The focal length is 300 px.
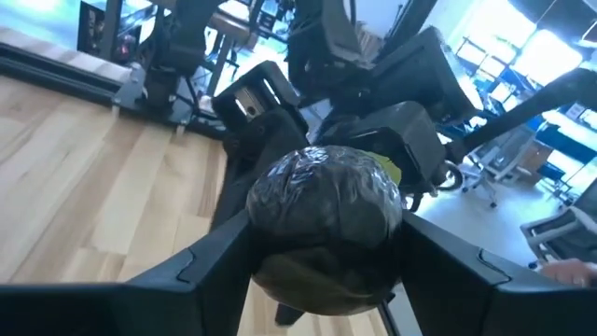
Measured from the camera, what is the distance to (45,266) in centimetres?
27.6

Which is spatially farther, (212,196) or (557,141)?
(557,141)

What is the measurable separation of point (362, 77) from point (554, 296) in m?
0.23

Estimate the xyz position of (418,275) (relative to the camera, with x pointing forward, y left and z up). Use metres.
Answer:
(0.085, -0.033, -0.030)

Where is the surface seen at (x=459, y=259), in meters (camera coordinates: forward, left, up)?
(0.069, -0.036, -0.020)

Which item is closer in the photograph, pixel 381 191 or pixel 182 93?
pixel 381 191

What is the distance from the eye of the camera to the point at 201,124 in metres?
0.57

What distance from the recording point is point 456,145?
68.3 centimetres

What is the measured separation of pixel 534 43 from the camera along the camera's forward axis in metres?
4.42

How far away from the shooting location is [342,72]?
250mm

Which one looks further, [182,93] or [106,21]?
[106,21]

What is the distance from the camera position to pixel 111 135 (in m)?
0.46

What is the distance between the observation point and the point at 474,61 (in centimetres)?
449.7

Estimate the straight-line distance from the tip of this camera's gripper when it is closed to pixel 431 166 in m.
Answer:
0.10

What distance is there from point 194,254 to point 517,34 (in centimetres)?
572.1

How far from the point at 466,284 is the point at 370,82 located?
0.676 feet

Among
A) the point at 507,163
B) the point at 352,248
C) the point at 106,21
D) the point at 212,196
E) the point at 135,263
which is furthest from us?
the point at 507,163

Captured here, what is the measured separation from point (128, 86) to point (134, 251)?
350 millimetres

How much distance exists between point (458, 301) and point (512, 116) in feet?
2.31

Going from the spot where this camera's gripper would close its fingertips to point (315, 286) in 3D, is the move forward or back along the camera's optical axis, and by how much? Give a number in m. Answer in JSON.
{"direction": "back", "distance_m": 0.021}

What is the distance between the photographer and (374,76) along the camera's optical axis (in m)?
0.24

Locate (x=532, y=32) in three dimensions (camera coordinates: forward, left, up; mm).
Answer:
(4370, -3388, 2030)

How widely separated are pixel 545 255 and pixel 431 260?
240.3 cm

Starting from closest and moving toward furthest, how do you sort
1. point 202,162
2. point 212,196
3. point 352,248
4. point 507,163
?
point 352,248
point 212,196
point 202,162
point 507,163

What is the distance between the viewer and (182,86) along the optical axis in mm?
547

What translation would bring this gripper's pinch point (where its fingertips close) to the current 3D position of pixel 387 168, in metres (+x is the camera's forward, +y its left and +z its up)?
(0.076, -0.043, 0.021)

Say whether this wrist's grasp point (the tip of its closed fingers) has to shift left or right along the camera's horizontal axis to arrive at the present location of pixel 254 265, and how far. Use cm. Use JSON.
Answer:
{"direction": "left", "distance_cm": 2.5}
